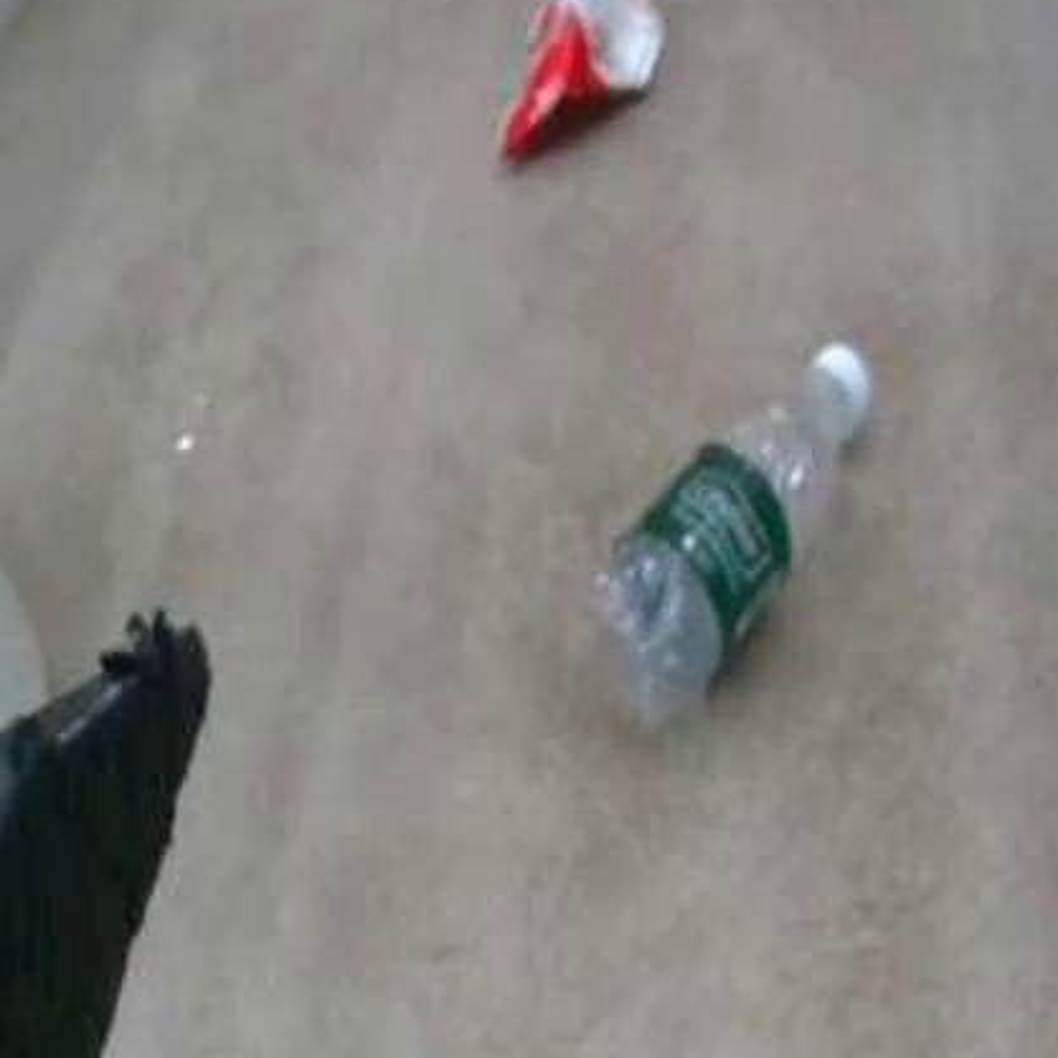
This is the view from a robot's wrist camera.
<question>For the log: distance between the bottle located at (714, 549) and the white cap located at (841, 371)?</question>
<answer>0.12 m</answer>
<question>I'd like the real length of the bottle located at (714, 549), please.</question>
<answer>0.18 m</answer>
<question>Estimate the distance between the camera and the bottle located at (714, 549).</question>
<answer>0.52 m</answer>
